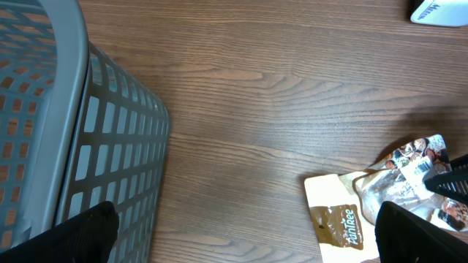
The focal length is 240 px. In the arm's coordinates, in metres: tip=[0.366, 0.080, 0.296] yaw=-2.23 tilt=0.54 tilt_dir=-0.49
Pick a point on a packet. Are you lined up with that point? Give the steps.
Packet: pixel (346, 196)
Going straight down, the gripper lands at: (251, 166)
Offset right in the image: about 0.147 m
Offset up in the image: about -0.043 m
Image right, in the arm's axes = (cos(yaw), sin(yaw)) = (cos(-2.23), sin(-2.23)) = (-0.612, -0.790)
Image up, in the arm's axes = (-sin(yaw), cos(yaw)) = (0.790, -0.612)
Move = offset right * image right + offset up * image up = 0.147 * (-0.612, -0.790) + (-0.043) * (0.790, -0.612) = (-0.124, -0.090) m
New position = tip + move = (0.366, 0.080) + (-0.124, -0.090) = (0.242, -0.010) m
Length of the move = sqrt((-0.124)^2 + (-0.090)^2) = 0.153 m
Lined up (within 0.02 m)? 0.153 >= 0.02, so no
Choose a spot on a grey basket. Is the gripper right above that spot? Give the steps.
Grey basket: pixel (85, 121)
Going straight down, the gripper lands at: (251, 166)
Offset right in the image: about -0.111 m
Offset up in the image: about 0.044 m
Image right, in the arm's axes = (cos(yaw), sin(yaw)) = (cos(-2.23), sin(-2.23)) = (-0.612, -0.790)
Image up, in the arm's axes = (-sin(yaw), cos(yaw)) = (0.790, -0.612)
Move = offset right * image right + offset up * image up = -0.111 * (-0.612, -0.790) + 0.044 * (0.790, -0.612) = (0.103, 0.061) m
New position = tip + move = (0.366, 0.080) + (0.103, 0.061) = (0.469, 0.141) m
Length of the move = sqrt(0.103^2 + 0.061^2) = 0.120 m
Lined up (within 0.02 m)? 0.120 >= 0.02, so no
